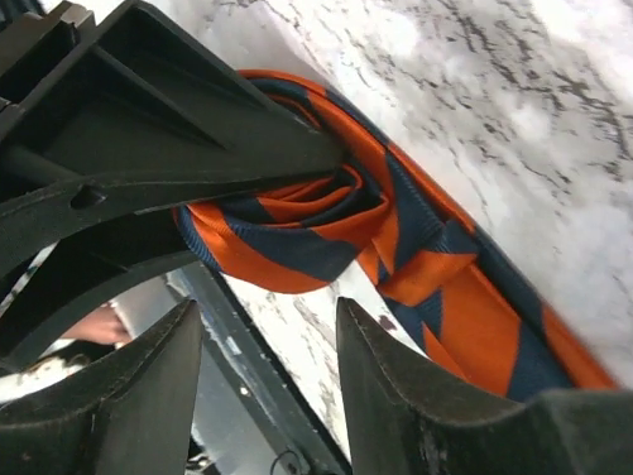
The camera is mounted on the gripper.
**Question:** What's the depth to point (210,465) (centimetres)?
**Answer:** 80.4 centimetres

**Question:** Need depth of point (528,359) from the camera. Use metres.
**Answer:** 0.145 metres

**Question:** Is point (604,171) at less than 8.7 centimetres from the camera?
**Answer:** no

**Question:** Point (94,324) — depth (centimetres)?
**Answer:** 83.3 centimetres

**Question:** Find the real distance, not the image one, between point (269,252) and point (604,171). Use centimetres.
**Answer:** 9.2 centimetres

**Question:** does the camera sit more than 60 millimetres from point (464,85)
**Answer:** yes

